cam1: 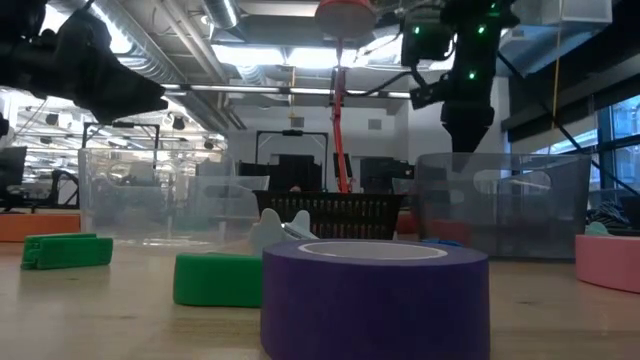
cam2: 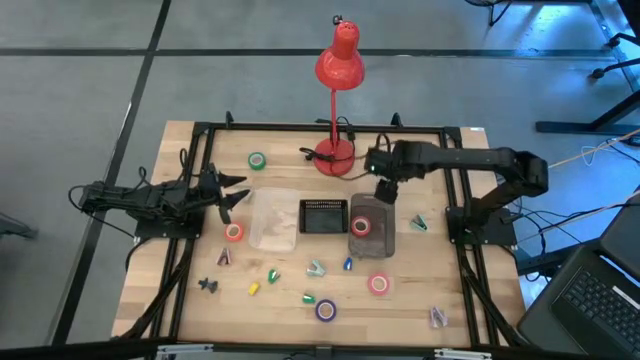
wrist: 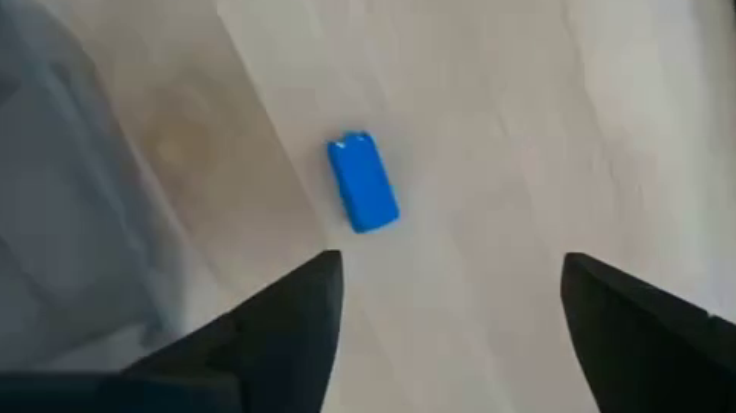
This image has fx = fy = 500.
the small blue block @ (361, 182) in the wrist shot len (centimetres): 4
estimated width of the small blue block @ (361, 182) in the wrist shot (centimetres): 2
